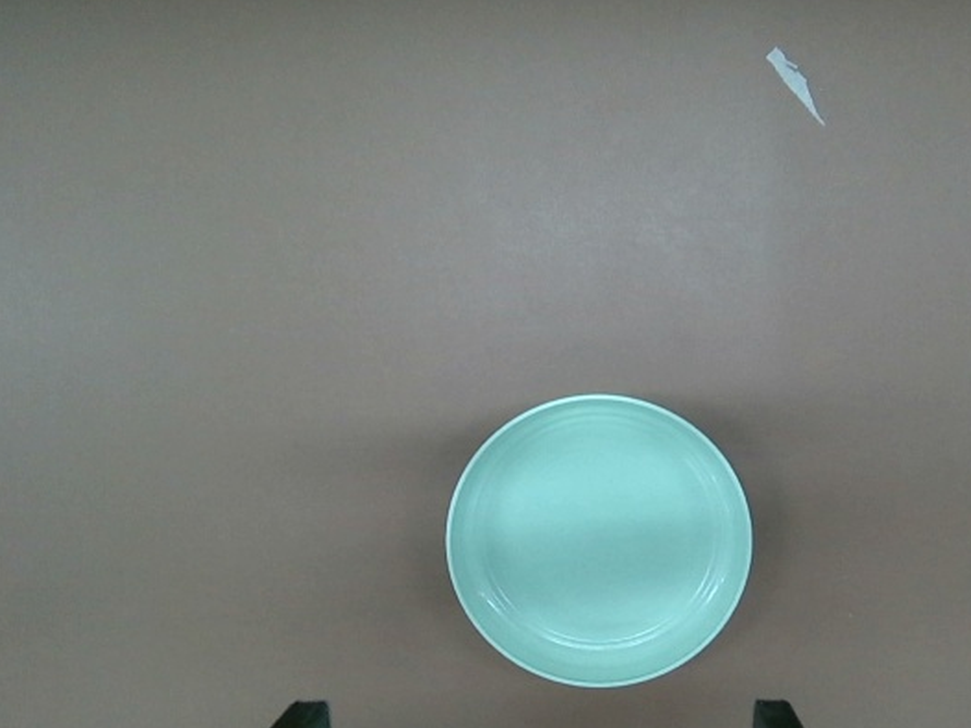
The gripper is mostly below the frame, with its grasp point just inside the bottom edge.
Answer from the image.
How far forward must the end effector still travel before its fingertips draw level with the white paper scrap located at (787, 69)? 29.5 centimeters or so.
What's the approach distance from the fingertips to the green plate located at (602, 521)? About 31.7 centimeters.
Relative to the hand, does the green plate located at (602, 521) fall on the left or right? It's right for the green plate located at (602, 521).
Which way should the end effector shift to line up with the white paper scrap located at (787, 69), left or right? Right for the white paper scrap located at (787, 69).
